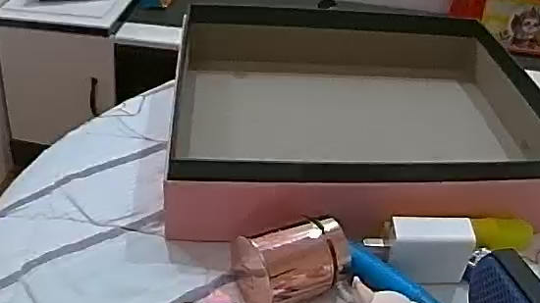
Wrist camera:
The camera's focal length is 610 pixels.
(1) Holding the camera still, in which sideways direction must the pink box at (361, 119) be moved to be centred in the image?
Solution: left
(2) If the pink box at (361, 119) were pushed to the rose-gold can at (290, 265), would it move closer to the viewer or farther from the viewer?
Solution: closer
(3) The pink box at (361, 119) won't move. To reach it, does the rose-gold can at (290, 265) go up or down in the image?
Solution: up
